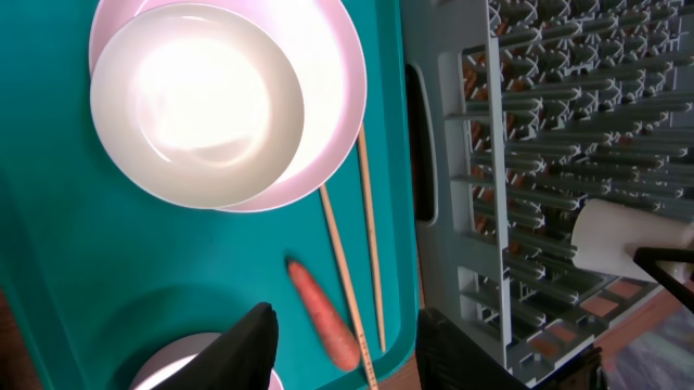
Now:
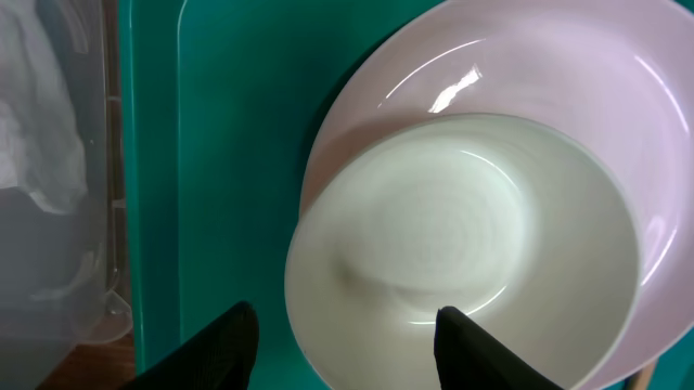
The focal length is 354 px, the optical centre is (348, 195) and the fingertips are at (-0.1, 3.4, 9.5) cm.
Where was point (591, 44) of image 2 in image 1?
out of view
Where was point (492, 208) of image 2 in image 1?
[241, 76]
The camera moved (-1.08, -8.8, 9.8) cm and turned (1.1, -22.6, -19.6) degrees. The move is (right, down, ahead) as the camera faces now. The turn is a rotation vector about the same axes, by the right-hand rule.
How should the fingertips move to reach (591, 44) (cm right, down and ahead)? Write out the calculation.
Match in image 1: out of view, so can't triangulate
Estimated depth ≈ 13.5 cm
Right of the camera ≈ 9.4 cm
Down from the camera ≈ -5.9 cm
Offset = (right, down, depth) − fingertips = (9.4, -5.9, 13.5) − (-0.1, 3.4, 9.5) = (9.5, -9.3, 4.0) cm
If I closed now, would that point be between the fingertips? no
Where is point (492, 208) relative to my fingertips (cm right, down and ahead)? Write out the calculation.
Match in image 1: (241, 76)
Lens distortion: small
Corrected for the turn = (241, 76) rotated by (-1.1, 22.6, 19.6) degrees = (425, 81)
Disparity in y = 81 − 208 = -127 px
Pixels from centre = 81 − 195 = -114 px
Depth = (focal length × move down − pixels from centre × move ahead) ÷ disparity = (354 × (-8.8) − (-114) × 9.8) ÷ (-127) = (-3115.2 − (-1117.2)) ÷ (-127) = -1998 ÷ (-127) = 15.7 cm
Right of the camera = (x − centre x) × depth ÷ focal length = (492 − 348) × 15.7 ÷ 354 = 6.4 cm
Down from the camera = (y − centre y) × depth ÷ focal length = (208 − 195) × 15.7 ÷ 354 = 0.6 cm
Offset = (right, down, depth) − fingertips = (6.4, 0.6, 15.7) − (-0.1, 3.4, 9.5) = (6.5, -2.8, 6.2) cm
If I closed now, would that point be between the fingertips? no
